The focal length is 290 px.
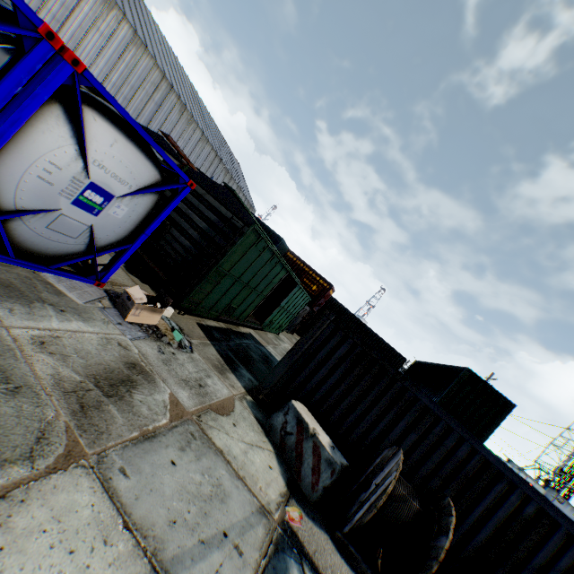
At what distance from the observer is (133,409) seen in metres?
3.92

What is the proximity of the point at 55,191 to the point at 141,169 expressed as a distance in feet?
4.69

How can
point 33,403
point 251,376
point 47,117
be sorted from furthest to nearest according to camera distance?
point 251,376
point 47,117
point 33,403

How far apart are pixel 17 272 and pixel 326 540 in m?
6.57

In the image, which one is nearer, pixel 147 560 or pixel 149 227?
pixel 147 560

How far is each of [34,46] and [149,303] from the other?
4532 millimetres

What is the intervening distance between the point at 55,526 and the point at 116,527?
20.0 inches

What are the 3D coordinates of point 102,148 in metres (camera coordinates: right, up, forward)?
(-2.90, 2.18, 4.52)

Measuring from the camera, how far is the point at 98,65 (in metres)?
25.6

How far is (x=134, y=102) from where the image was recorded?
97.6ft

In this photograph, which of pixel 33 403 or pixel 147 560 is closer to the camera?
pixel 147 560

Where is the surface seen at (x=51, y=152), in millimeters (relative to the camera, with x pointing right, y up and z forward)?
(-3333, 1911, 4062)

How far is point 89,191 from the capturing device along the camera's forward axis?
4.70m

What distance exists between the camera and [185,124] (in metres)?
36.2

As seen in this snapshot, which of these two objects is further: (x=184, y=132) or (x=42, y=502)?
(x=184, y=132)

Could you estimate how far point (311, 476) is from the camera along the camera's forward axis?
549 centimetres

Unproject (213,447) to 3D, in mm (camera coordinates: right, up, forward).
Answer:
(-1155, -2544, 4535)

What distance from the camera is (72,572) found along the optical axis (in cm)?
211

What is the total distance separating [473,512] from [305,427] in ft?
12.8

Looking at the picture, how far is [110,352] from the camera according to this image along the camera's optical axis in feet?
15.1

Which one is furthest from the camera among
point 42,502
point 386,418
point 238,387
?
point 238,387

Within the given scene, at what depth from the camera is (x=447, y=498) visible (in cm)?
505

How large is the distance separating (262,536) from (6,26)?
21.7 ft
